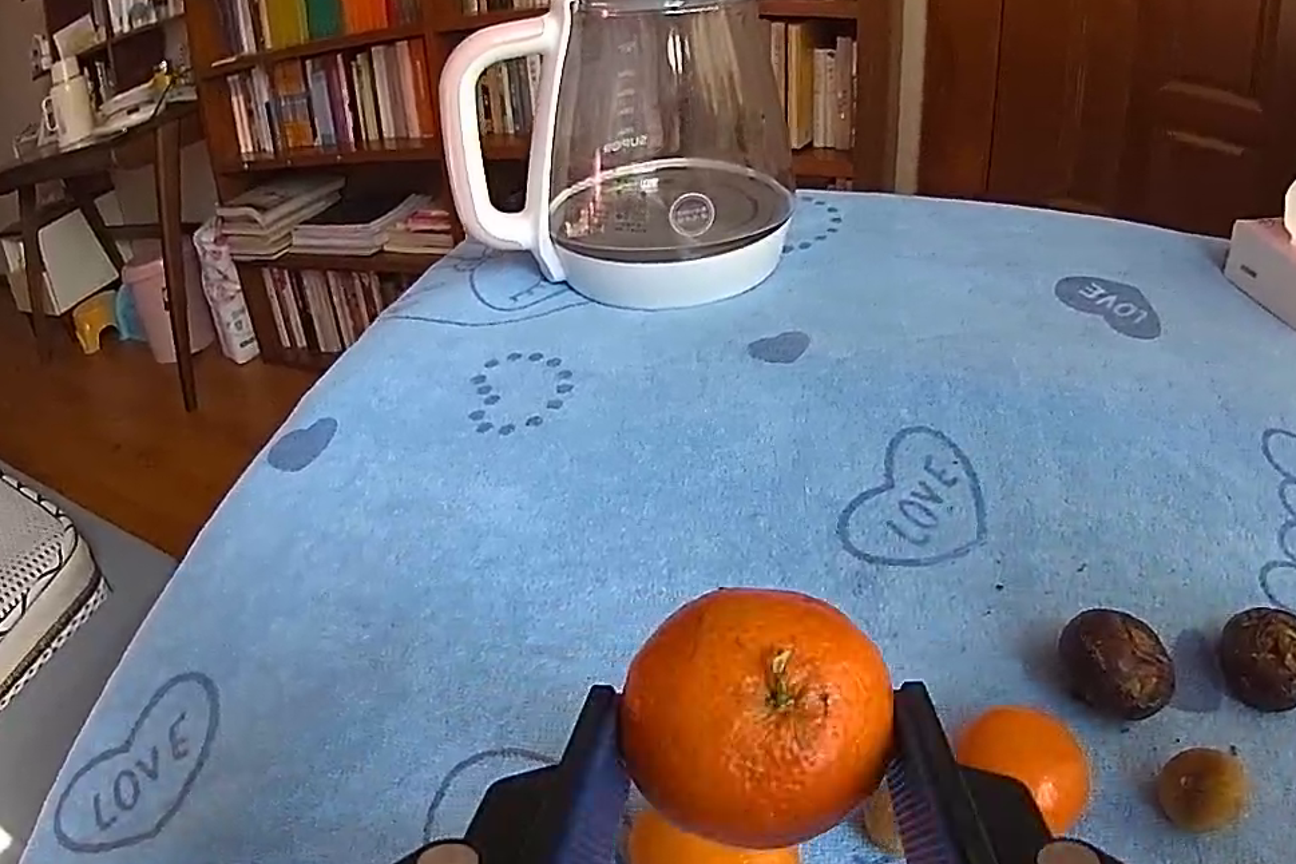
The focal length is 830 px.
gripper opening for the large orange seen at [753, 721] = 3.6 centimetres
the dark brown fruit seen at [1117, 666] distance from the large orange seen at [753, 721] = 16.9 centimetres
